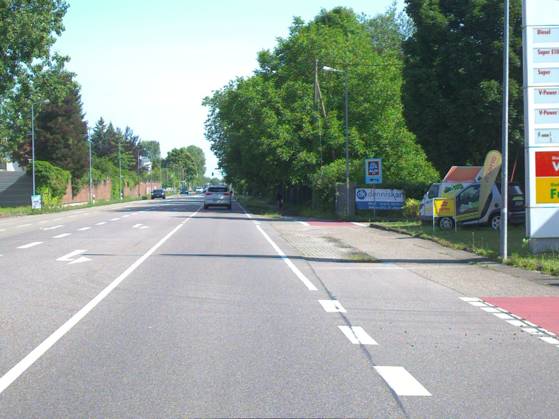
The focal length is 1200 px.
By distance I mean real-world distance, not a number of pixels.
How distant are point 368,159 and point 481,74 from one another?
1179cm

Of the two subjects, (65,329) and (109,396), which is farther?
(65,329)

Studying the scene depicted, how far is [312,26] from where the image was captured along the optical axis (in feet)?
253

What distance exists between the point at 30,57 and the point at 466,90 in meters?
32.5

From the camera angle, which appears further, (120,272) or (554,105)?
(554,105)

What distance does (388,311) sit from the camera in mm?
14574

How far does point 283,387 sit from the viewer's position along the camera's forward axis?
8.93 meters

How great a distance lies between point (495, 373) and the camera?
9.80 m

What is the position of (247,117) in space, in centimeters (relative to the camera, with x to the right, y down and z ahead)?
(-190, -550, 7220)

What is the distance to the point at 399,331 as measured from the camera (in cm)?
1262

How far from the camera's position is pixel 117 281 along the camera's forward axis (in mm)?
18544

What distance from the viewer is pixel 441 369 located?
9.93m

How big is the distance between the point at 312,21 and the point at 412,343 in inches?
2628

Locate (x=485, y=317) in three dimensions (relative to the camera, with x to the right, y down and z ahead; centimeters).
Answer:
(242, 127, 1412)

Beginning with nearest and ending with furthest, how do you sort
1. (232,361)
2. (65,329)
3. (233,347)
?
(232,361) < (233,347) < (65,329)

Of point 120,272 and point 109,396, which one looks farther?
point 120,272

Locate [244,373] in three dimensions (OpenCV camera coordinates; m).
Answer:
(-0.28, 1.31, 9.57)

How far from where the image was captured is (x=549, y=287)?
1836 cm

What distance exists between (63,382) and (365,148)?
203ft

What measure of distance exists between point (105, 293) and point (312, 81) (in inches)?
2247

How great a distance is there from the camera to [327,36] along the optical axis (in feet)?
242

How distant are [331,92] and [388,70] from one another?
365 centimetres

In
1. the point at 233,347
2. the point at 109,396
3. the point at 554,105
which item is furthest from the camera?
the point at 554,105
